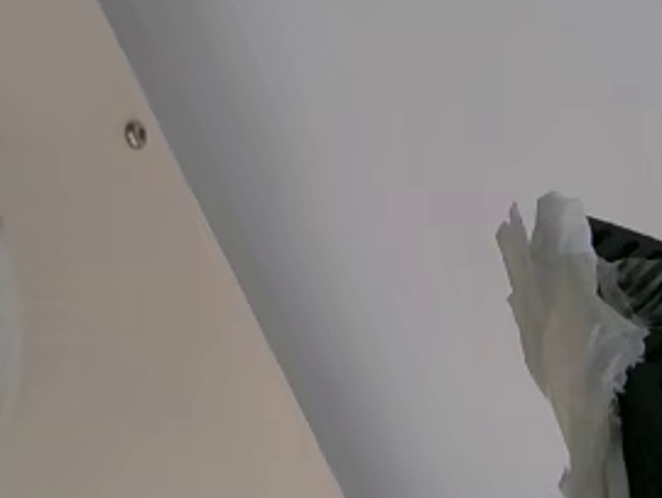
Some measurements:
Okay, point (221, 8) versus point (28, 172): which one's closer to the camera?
Point (28, 172)

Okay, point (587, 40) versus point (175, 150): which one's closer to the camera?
Point (587, 40)

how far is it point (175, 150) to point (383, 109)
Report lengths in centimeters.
Roughly 11.1 centimeters

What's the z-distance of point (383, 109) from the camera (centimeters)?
Roughly 43.5 centimeters

